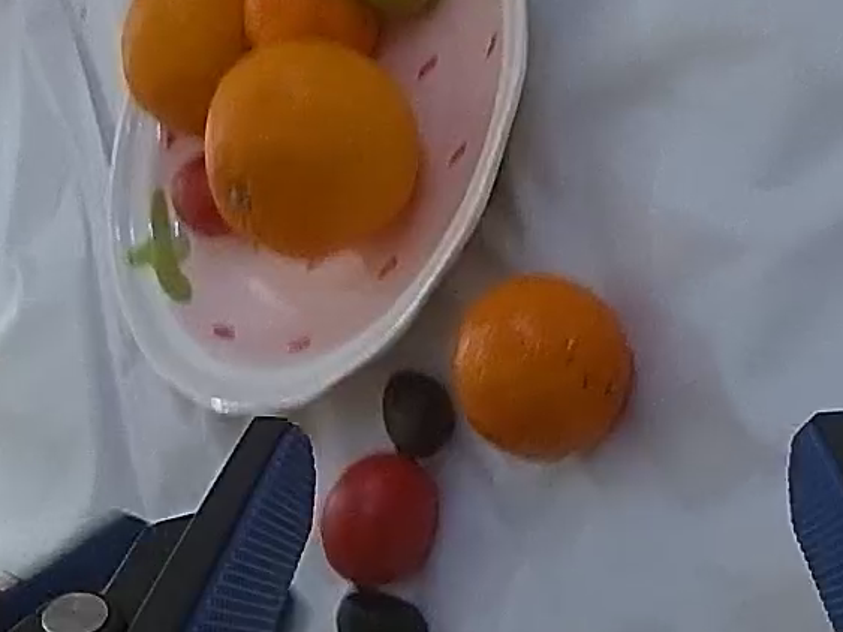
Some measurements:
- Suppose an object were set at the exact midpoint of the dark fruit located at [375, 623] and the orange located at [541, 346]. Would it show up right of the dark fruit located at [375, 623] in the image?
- Yes.
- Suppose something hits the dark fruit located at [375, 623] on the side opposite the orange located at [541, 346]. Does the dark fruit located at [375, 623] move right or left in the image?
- Right.
